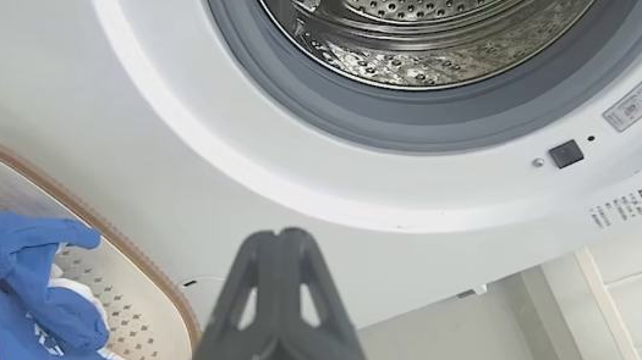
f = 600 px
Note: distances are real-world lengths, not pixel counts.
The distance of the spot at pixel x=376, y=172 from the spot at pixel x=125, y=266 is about 24 centimeters.
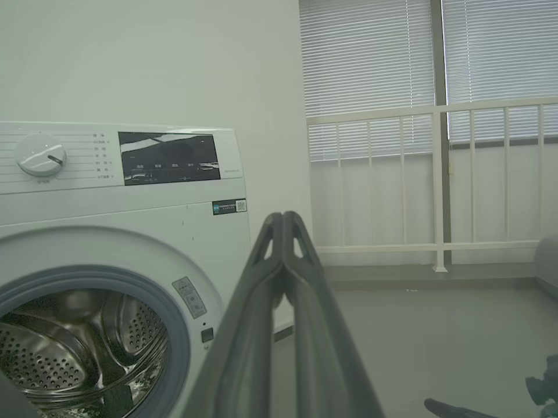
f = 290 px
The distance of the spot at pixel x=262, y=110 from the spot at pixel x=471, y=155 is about 120 centimeters.
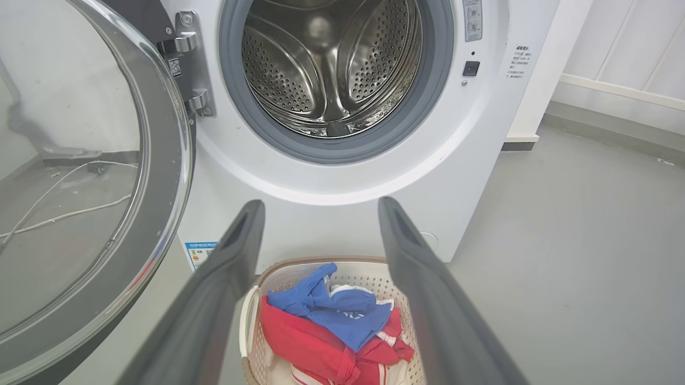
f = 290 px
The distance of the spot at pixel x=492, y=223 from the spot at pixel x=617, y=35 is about 135 centimeters.
